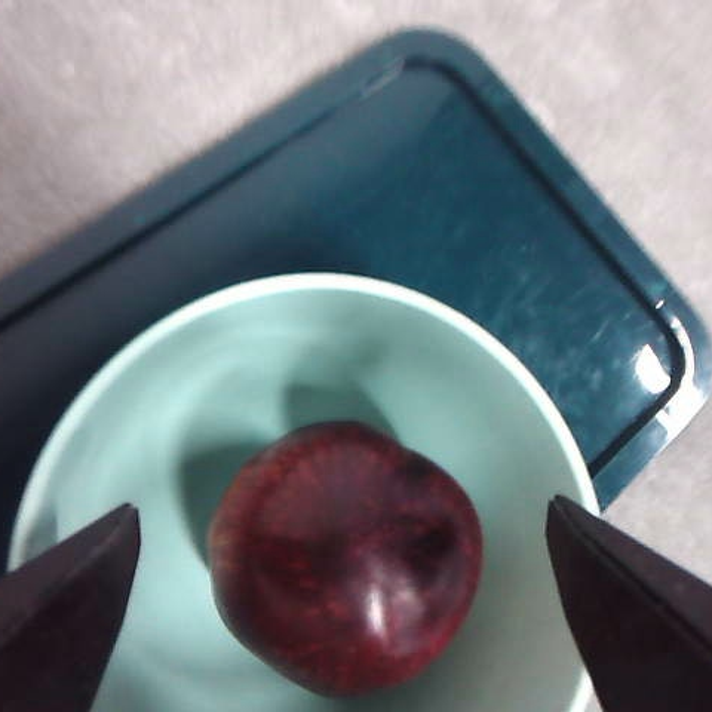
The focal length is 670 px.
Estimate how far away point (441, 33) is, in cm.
24.1
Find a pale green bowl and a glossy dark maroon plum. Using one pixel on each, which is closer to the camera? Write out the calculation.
Pale green bowl: at (261, 359), depth ~ 18.6 cm
Glossy dark maroon plum: at (346, 540), depth ~ 13.9 cm
Comparison: 13.9 < 18.6
Closer: glossy dark maroon plum
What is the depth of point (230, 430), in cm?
19.6
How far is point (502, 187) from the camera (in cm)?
23.5
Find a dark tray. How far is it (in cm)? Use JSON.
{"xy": [405, 171], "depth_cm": 22.8}
